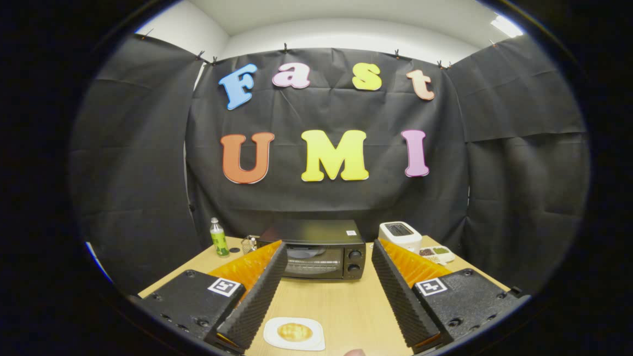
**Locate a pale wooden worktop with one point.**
(332, 302)

